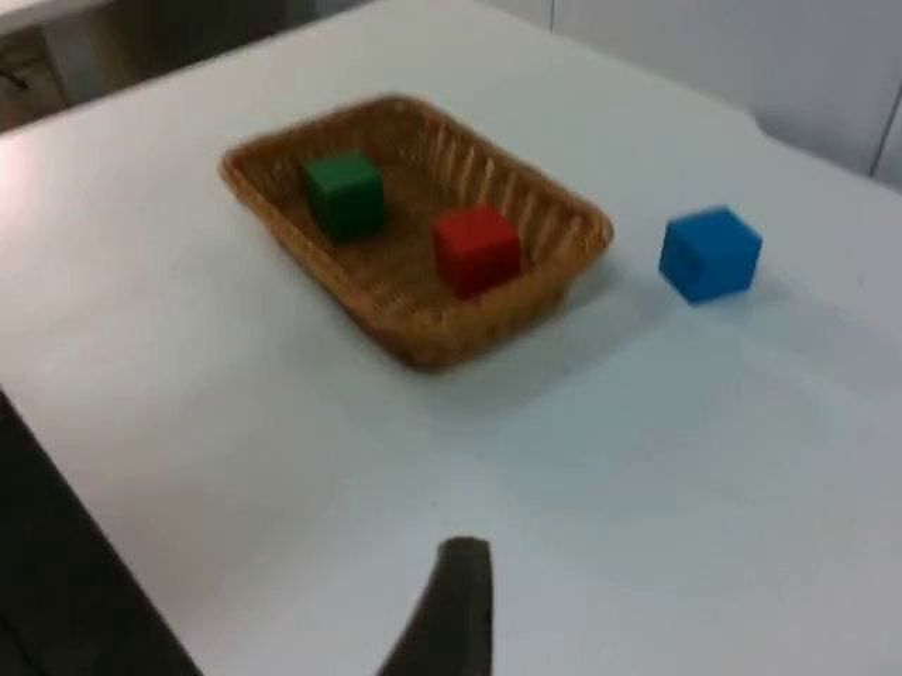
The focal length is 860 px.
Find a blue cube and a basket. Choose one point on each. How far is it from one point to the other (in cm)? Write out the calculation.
Blue cube: pixel (709, 252), depth ~ 60.6 cm
Basket: pixel (423, 347), depth ~ 56.2 cm
Offset across the image ~ 21.1 cm
Depth offset = 60.6 - 56.2 = 4.4 cm
Straight-line distance = sqrt(offset across the image**2 + depth offset**2) = sqrt(21.1**2 + 4.4**2) = 21.6 cm
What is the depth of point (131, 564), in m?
0.494
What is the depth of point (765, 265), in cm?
66.9
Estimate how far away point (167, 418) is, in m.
0.574
